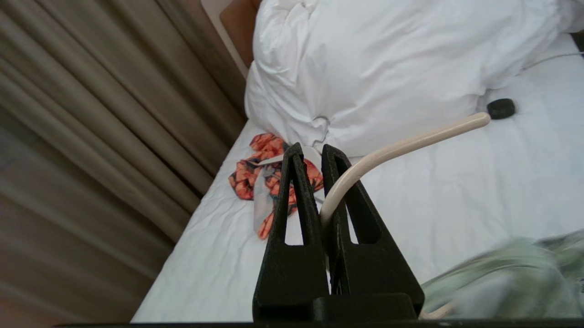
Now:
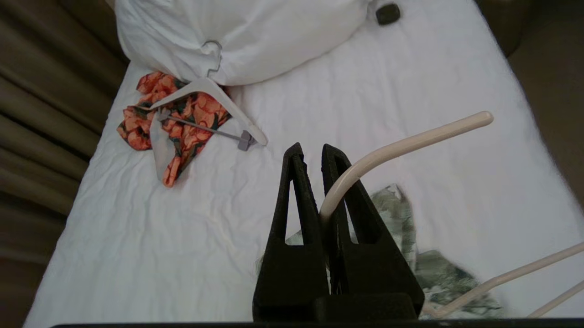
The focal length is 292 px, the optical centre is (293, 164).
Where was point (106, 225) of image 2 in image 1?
[203, 260]
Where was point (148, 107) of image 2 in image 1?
[257, 163]
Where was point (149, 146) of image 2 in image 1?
[251, 198]
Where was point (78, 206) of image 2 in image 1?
[185, 236]
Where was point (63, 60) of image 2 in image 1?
[198, 111]
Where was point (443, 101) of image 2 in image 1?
[563, 212]
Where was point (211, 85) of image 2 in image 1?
[314, 155]
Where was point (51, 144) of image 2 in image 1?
[174, 176]
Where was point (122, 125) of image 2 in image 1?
[233, 174]
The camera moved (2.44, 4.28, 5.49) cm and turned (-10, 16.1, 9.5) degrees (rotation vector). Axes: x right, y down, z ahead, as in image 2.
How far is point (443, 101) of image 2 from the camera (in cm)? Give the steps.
Same point in image 1: (563, 212)
Lens distortion: small
Without the rotation = (563, 212) rotated by (10, -16.1, -9.5) degrees = (439, 126)
Disparity in y = 126 - 101 = 25 px
Pixels from centre = 126 - 164 = -38 px
Depth = (focal length * move down - pixels from centre * move ahead) / disparity = (292 * 4.28 - (-38) * 5.49) / 25 = (1249.76 - (-208.62)) / 25 = 1458.38 / 25 = 58.3 cm
